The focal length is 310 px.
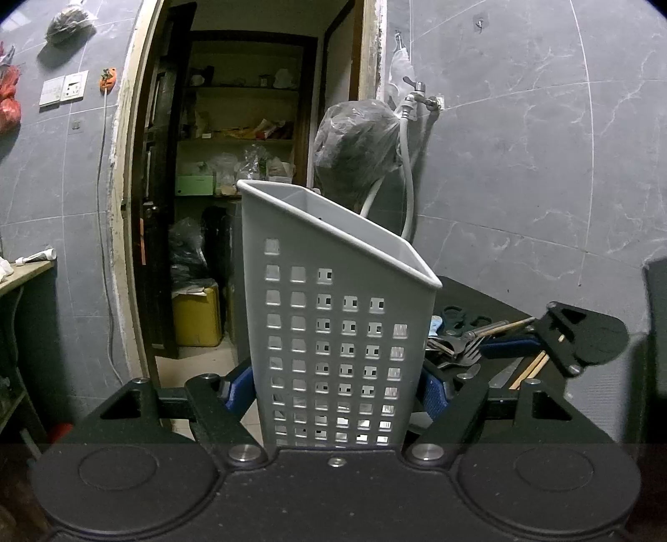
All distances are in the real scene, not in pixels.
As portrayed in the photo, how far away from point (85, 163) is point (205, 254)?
115.6 centimetres

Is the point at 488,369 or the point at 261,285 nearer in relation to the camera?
the point at 261,285

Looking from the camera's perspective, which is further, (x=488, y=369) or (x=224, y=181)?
(x=224, y=181)

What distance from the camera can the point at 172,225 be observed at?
5.550 feet

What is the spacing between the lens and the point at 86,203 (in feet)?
2.100

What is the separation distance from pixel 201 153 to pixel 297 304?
210.5 cm

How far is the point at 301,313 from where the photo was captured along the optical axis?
106mm

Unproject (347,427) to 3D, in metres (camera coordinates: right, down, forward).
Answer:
(0.004, 0.056, 0.117)

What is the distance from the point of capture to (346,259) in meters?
0.100

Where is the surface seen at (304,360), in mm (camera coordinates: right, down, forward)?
(-12, 26, 111)

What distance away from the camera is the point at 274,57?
1731mm

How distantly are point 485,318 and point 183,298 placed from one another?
5.106 ft

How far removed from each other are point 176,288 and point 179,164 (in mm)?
840

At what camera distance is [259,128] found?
1816 mm

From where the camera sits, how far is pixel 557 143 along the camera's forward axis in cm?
41.5

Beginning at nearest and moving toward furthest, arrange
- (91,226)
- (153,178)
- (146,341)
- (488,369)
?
(488,369), (91,226), (146,341), (153,178)

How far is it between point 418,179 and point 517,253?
0.424 meters

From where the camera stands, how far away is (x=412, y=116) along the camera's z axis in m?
0.771

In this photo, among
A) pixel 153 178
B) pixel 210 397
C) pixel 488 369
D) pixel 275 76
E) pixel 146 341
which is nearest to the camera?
pixel 210 397

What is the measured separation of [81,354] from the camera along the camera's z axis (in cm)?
73.0

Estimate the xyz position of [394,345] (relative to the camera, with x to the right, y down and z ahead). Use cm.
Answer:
(2.0, 2.0, 10.8)

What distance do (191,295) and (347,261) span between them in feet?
5.537
